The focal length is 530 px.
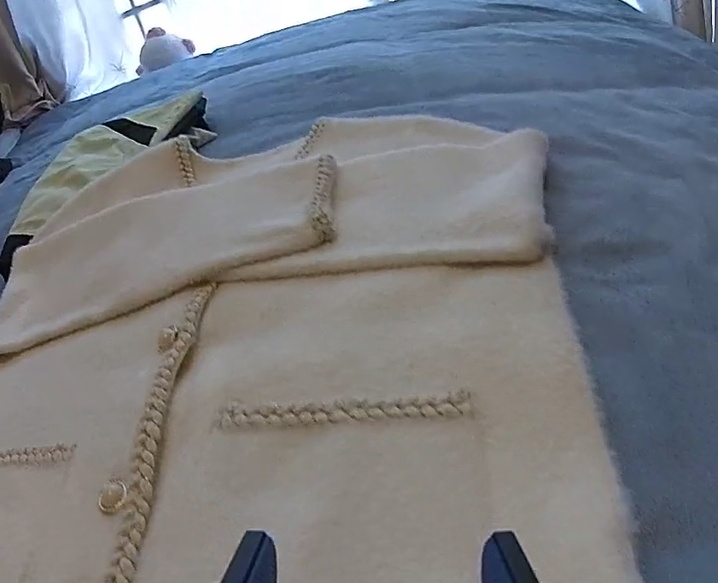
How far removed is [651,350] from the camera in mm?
270

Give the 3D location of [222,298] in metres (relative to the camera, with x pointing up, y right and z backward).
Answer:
(-0.003, -0.105, -0.395)

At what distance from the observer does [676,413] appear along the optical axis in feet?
0.766

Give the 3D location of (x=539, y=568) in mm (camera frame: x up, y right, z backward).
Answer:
(-112, 76, -185)

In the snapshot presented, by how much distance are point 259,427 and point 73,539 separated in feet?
0.432

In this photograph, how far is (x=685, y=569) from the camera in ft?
0.558

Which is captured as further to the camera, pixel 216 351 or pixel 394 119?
pixel 394 119

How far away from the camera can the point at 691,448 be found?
216mm

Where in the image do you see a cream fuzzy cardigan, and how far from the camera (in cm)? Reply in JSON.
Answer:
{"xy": [335, 376], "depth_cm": 29.9}

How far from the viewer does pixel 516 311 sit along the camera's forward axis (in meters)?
0.312

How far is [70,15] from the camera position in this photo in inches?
48.05

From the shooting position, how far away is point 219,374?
325mm

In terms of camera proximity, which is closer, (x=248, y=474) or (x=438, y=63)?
(x=248, y=474)

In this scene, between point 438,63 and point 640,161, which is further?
point 438,63

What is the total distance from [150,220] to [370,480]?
0.376 metres

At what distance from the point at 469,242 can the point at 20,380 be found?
393mm

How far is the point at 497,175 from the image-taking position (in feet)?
1.426

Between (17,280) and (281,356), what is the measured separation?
0.412m
